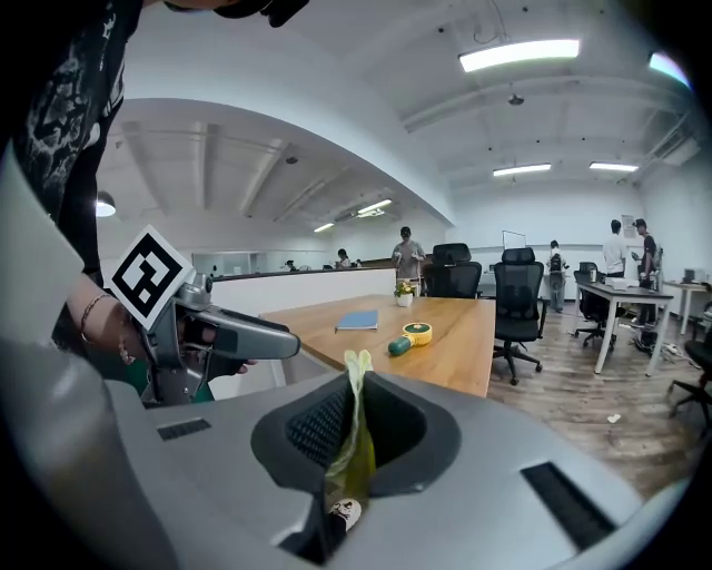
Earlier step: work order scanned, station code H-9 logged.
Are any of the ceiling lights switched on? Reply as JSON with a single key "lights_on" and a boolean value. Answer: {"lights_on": true}
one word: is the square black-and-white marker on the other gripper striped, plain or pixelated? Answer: pixelated
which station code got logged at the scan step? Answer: station code H-9
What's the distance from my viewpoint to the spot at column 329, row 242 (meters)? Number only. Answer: 6.46
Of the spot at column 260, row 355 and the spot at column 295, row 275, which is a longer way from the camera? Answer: spot at column 295, row 275
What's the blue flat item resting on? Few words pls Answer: the wooden table
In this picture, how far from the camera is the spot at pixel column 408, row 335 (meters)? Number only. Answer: 0.42
